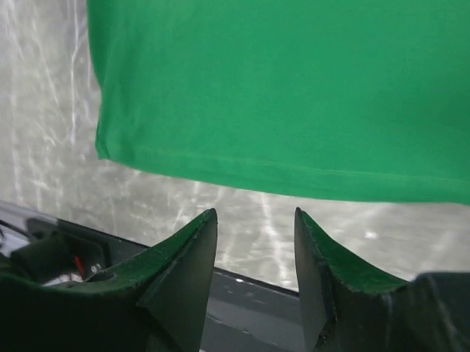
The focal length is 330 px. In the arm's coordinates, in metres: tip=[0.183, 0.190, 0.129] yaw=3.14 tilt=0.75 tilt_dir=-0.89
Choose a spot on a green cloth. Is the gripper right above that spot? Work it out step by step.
Green cloth: pixel (349, 89)
Spot straight below the gripper: (341, 160)
Error right in the picture: about 0.002 m
Error up in the picture: about 0.050 m
Picture right, in the arm's axes = (cos(yaw), sin(yaw)) = (cos(3.14), sin(3.14)) = (-1.000, 0.002)
Picture up, in the arm's axes = (-sin(yaw), cos(yaw)) = (-0.002, -1.000)
Move = error right * picture right + error up * picture up = 0.002 * (-1.000, 0.002) + 0.050 * (-0.002, -1.000) = (-0.002, -0.050) m
Goal = tip + move = (0.183, 0.190) + (-0.002, -0.050) = (0.181, 0.140) m
Length of the move = sqrt((-0.002)^2 + (-0.050)^2) = 0.050 m
Lined up (within 0.02 m)? 0.050 >= 0.02, so no
